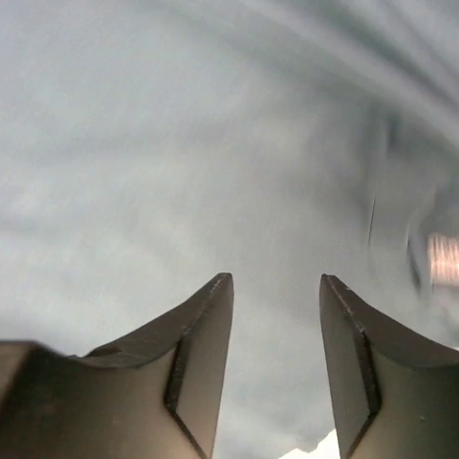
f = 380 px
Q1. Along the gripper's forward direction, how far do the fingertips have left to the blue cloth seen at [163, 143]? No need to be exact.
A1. 4 in.

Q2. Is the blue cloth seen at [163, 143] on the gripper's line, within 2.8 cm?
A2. No.

